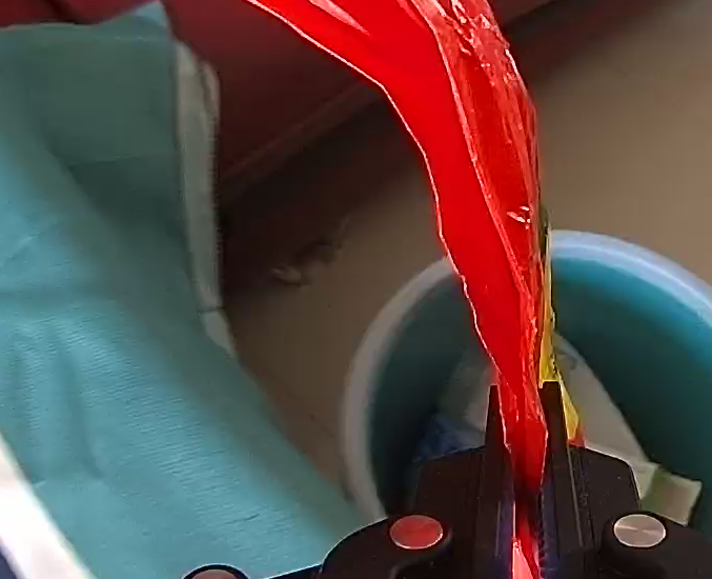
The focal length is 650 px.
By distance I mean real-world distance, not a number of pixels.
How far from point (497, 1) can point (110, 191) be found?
16.97 inches

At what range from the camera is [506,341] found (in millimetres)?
95

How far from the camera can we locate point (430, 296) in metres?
0.333

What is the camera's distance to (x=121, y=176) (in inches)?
17.60

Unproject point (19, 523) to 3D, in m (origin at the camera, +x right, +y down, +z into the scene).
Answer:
(-0.144, 0.095, 0.230)

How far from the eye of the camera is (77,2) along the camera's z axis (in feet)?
1.735

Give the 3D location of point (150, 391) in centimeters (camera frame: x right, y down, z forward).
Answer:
(-8.6, 4.1, 25.5)

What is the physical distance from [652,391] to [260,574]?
0.931ft

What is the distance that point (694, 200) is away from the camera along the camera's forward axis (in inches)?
34.58

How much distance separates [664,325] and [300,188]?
39.7 centimetres

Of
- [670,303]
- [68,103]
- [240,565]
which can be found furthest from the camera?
[68,103]

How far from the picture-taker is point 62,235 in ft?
0.978

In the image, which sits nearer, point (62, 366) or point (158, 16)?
point (62, 366)

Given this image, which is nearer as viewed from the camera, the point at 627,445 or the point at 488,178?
the point at 488,178

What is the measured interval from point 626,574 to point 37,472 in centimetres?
24.4

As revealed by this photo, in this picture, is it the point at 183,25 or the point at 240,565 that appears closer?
the point at 240,565

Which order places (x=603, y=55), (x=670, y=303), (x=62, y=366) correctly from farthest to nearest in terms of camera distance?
(x=603, y=55)
(x=670, y=303)
(x=62, y=366)

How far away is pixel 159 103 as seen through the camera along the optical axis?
0.458m

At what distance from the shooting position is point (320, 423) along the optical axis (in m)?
0.747

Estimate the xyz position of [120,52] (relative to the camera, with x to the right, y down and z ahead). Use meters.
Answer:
(-0.188, -0.172, 0.448)

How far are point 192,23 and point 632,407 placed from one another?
44.3 cm

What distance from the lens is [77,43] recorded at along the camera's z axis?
43.9cm
